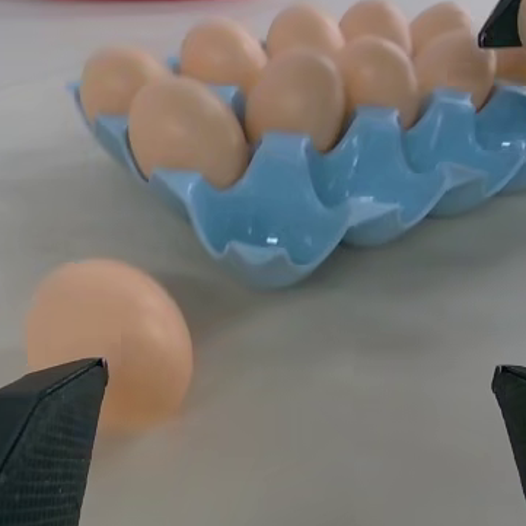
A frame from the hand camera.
- The egg near <181, 124>: how wide in metres?
- 0.041 meters.
- Camera-to-egg near <181, 124> range in metres?
- 0.197 meters.
